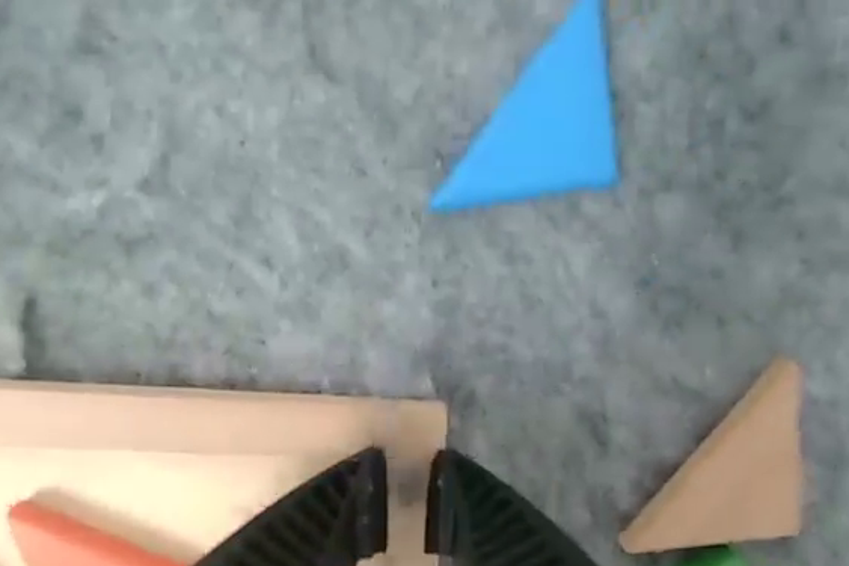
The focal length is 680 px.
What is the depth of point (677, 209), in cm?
14.0
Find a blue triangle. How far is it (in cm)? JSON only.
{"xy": [548, 142], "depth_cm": 13.0}
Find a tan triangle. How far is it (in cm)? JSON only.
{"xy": [735, 491], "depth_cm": 14.3}
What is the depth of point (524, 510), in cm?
11.0
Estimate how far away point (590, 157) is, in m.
0.130
